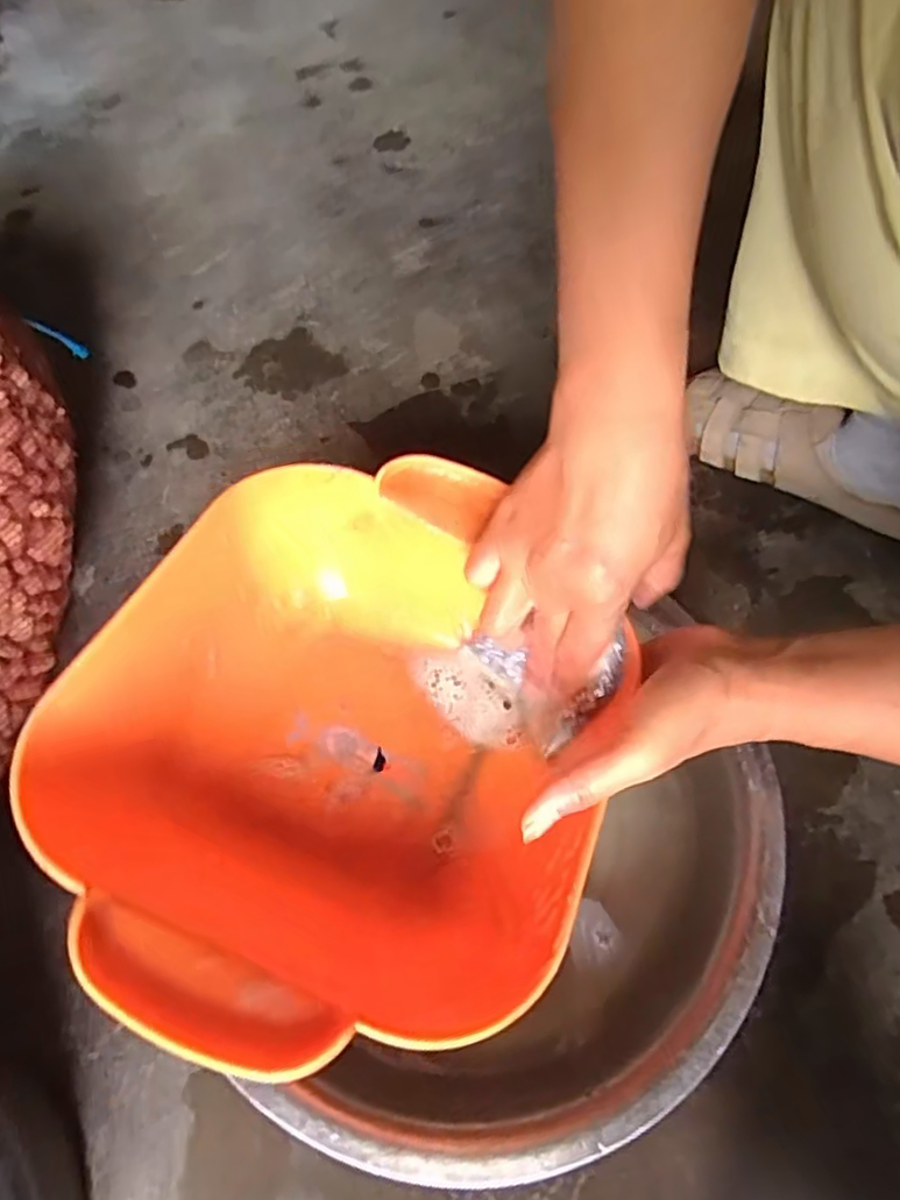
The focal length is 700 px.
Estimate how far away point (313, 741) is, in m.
0.280
